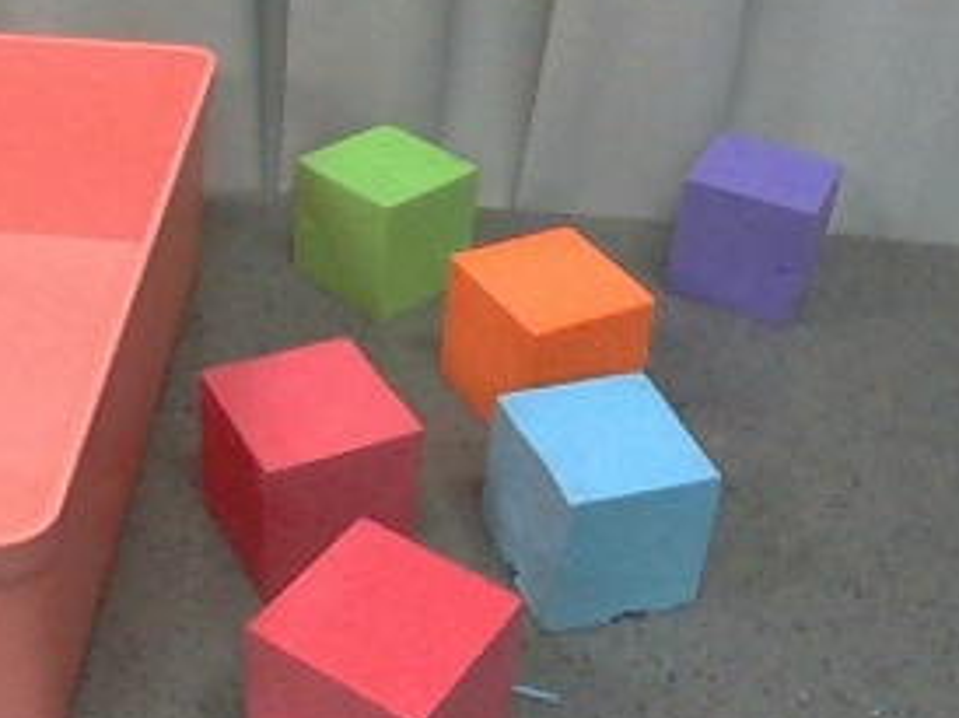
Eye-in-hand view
What gripper opening do I need for the purple cube @ <757, 197>, in meters?
=> 0.066 m
camera to the purple cube @ <757, 197> distance pls
Use meters.
=> 0.630 m
